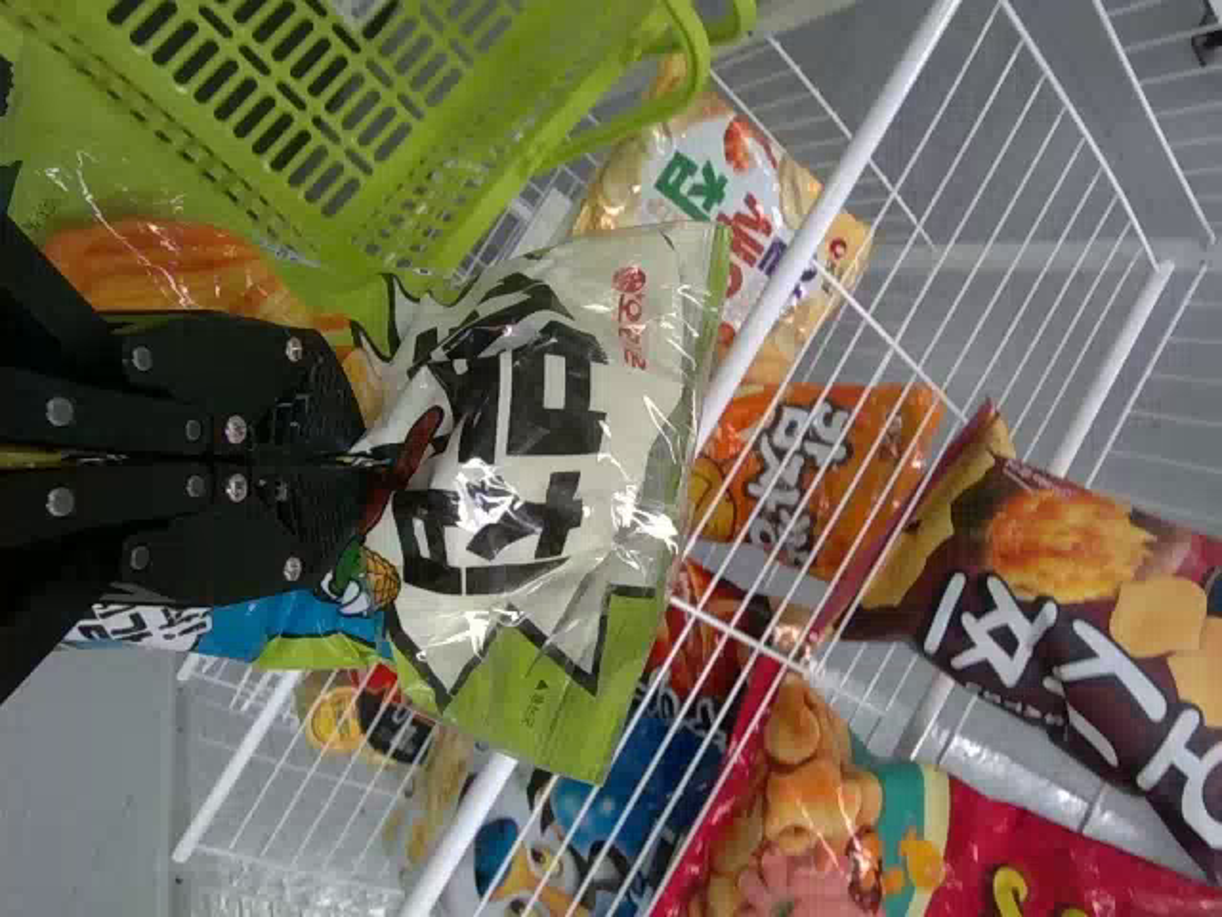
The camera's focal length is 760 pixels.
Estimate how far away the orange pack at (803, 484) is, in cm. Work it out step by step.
True size ≈ 13.7 cm
Opposite edges: (778, 559), (838, 386)
Size in pixels = sqrt((838 - 778)^2 + (559 - 386)^2) = 183 px
Depth = focal length * true size / size in pixels = 760 * 13.7 / 183 = 56.9 cm
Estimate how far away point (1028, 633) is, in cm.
34.2
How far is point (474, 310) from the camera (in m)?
0.209
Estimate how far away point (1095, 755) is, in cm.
32.8
